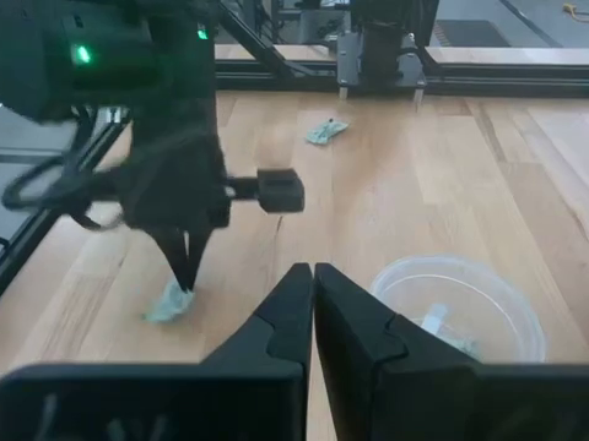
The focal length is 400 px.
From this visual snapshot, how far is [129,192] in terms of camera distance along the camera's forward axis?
0.740 ft

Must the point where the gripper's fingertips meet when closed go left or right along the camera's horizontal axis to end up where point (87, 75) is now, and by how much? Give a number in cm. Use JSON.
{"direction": "left", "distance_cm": 11.0}

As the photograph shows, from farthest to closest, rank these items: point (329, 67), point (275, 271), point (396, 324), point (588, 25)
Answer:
point (588, 25) → point (329, 67) → point (275, 271) → point (396, 324)

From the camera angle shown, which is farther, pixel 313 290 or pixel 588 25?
pixel 588 25

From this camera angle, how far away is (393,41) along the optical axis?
557mm

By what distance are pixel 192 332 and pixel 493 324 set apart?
0.714 feet

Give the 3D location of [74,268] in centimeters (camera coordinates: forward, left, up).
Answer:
(34.6, 19.8, -4.3)

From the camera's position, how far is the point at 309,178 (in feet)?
1.457

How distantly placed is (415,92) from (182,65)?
1.398 feet

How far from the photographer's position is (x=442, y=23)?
3.335m

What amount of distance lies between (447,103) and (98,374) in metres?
0.615

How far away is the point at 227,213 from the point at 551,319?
0.261m

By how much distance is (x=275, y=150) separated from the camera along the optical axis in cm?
48.6

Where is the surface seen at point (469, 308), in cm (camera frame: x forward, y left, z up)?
(29.4, -12.7, -6.4)

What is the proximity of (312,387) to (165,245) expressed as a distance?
147mm

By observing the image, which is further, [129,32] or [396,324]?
[129,32]

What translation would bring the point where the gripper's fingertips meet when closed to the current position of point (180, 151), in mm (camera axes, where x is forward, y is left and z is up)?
(112, 70, 58)

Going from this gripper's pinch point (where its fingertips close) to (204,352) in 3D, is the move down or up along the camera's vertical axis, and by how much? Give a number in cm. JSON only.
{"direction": "down", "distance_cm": 7.8}

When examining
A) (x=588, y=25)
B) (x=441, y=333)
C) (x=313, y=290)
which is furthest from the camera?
(x=588, y=25)

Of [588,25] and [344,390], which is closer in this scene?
[344,390]

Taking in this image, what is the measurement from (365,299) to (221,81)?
22.79 inches

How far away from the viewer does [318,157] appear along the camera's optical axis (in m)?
0.474

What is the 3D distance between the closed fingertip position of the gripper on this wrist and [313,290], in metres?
0.017

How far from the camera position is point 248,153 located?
0.481 m

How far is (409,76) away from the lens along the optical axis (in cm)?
58.0

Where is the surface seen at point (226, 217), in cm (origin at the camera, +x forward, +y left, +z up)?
(28.0, 4.8, 0.2)

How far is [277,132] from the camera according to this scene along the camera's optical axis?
0.514 meters
